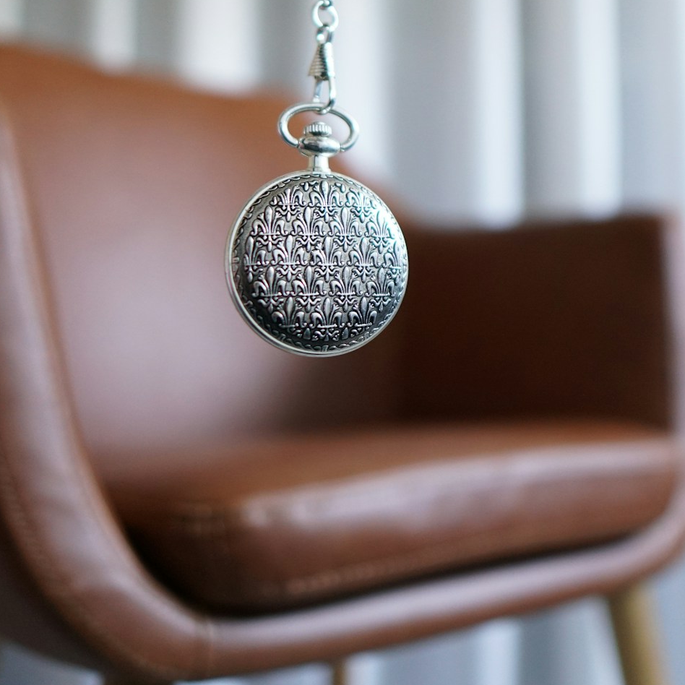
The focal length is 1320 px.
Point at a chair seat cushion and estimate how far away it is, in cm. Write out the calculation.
Location: (379, 506)
Edge pixels: (130, 532), (675, 473)
Apparent size = sqrt((675 - 130)^2 + (532 - 473)^2) = 548 px
Actual size: about 36.7 cm
Distance from the camera = focal length * actual size / apparent size = 1320 * 36.7 / 548 = 88.4 cm
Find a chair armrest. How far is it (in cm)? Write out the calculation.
Location: (545, 321)
Edge pixels: (403, 334), (681, 313)
Apparent size = sqrt((681 - 403)^2 + (334 - 313)^2) = 279 px
Actual size: about 25.8 cm
Distance from the camera = focal length * actual size / apparent size = 1320 * 25.8 / 279 = 122.1 cm
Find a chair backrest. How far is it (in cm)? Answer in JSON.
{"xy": [153, 248], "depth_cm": 122.0}
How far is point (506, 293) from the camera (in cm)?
125.8
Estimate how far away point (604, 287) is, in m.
1.187
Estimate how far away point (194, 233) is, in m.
1.260
